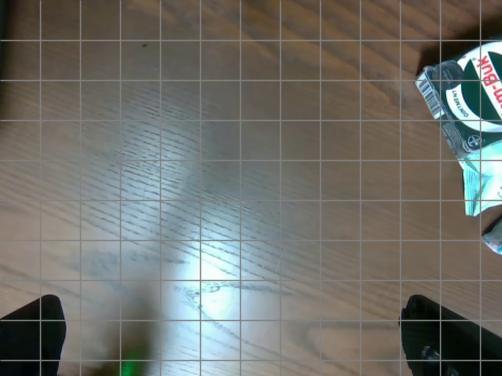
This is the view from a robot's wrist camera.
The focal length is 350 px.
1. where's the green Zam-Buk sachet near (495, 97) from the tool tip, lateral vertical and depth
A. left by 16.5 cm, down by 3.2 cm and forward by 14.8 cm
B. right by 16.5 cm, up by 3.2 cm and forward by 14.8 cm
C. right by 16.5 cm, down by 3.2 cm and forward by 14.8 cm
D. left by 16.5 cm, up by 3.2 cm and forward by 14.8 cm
B.
